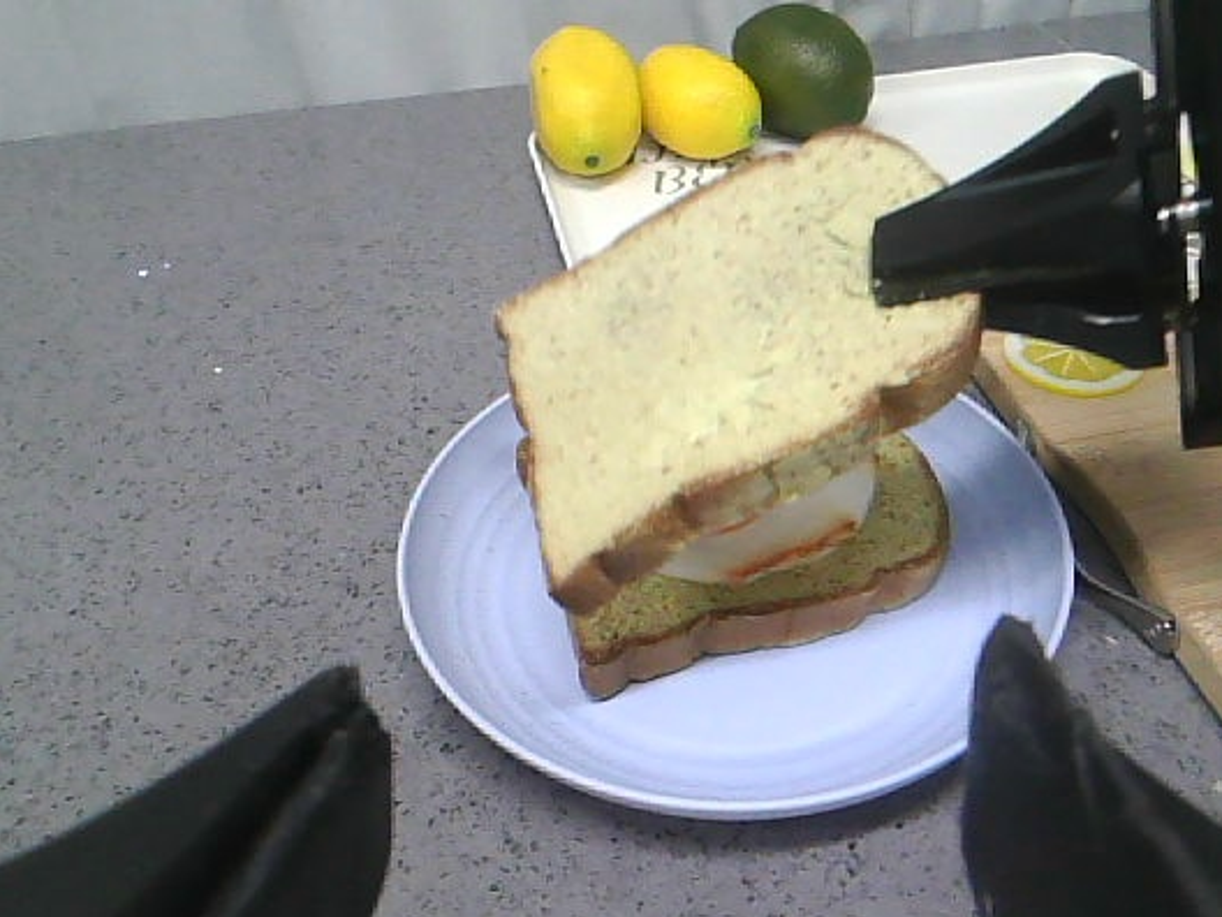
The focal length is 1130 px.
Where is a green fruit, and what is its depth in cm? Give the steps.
Pixel: (808, 63)
Edges: (759, 89), (861, 43)
Span in pixels = sqrt((861 - 759)^2 + (89 - 43)^2) = 112 px
Real span: about 6.0 cm
Distance from the camera = focal length * real span / span in pixels = 1130 * 6.0 / 112 = 60.5 cm
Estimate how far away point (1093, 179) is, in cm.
26.5
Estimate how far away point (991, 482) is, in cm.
41.7
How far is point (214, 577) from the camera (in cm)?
41.6
